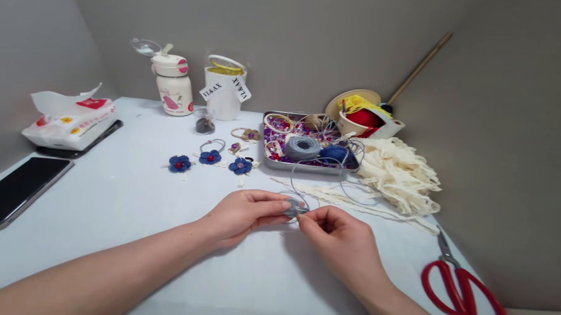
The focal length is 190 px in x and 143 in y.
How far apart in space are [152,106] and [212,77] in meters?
0.228

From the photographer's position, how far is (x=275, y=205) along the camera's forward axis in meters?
0.253

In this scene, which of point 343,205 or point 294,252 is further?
point 343,205

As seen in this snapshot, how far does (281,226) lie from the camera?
30.7cm

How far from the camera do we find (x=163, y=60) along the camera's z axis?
385 mm

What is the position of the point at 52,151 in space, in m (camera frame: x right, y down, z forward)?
(-0.444, -0.018, 0.295)

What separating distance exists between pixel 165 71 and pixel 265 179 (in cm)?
39.2

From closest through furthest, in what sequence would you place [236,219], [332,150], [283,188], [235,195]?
[236,219], [235,195], [283,188], [332,150]

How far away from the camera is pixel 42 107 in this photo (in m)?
0.260

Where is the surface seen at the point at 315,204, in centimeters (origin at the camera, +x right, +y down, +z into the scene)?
(6.1, 11.6, 36.7)

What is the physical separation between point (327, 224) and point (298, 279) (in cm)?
10.6

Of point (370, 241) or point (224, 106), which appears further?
point (224, 106)

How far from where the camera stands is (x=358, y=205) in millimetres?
389

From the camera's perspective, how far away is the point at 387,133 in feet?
1.590

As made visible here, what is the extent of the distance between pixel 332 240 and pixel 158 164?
13.30 inches

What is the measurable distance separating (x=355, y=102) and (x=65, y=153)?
0.691m

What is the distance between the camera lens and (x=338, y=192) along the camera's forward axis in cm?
39.2

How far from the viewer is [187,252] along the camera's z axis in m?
0.191

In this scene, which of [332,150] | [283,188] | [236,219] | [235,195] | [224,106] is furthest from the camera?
[224,106]

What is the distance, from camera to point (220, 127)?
49.6cm

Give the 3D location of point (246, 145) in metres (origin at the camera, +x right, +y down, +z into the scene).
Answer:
(-0.081, -0.039, 0.443)

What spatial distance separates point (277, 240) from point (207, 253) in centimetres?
11.3

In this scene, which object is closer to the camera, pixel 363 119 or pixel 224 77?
pixel 224 77
